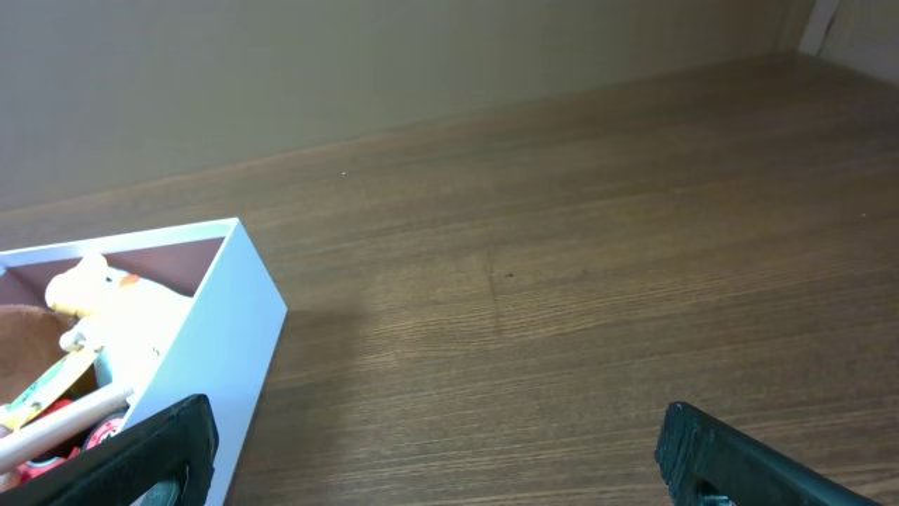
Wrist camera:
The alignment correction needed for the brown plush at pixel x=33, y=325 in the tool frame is 260 mm left and 89 mm down.
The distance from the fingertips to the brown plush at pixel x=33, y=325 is 321 mm.
